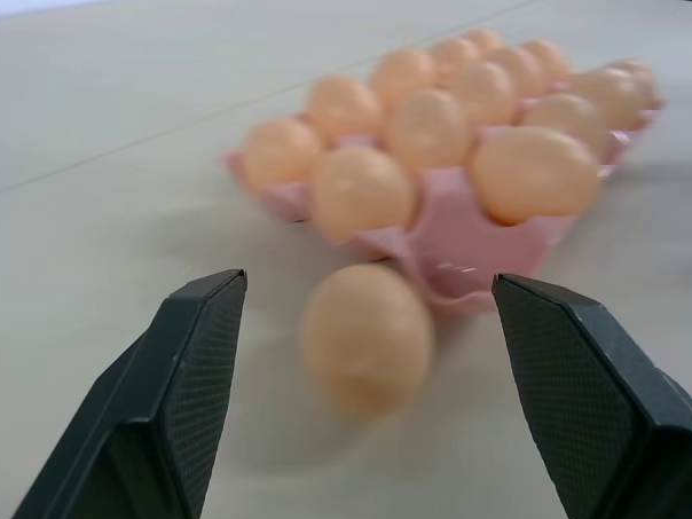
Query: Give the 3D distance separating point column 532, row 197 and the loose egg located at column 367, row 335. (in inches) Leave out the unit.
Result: 3.7
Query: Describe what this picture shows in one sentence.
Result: Two dark gripper fingers are open on either side of a single egg on a pale surface, with a pink carton of eggs just behind it.
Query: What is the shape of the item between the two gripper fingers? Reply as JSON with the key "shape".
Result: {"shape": "oval"}
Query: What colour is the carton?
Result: The carton is pink.
